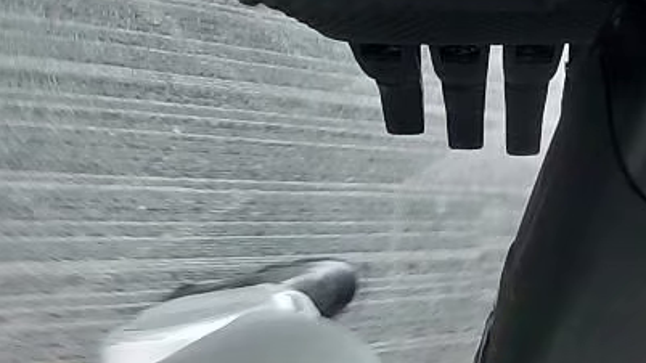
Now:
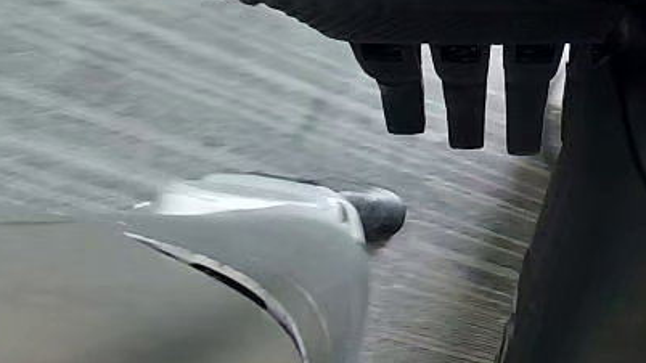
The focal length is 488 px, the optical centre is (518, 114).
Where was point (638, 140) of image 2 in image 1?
on the gripper
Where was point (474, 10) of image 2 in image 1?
on the gripper
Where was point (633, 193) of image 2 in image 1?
on the gripper
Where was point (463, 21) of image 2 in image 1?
on the gripper
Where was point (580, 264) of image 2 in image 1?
on the gripper
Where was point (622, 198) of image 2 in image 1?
on the gripper
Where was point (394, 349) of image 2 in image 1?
out of view
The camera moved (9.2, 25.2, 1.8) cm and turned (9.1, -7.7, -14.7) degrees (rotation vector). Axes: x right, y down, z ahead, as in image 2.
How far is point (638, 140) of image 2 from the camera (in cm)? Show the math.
Match in image 1: it moves with the camera, so can't triangulate
Depth ≈ 7.5 cm
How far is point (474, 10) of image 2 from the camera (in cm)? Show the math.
Match in image 1: it moves with the camera, so can't triangulate
Depth ≈ 7.3 cm
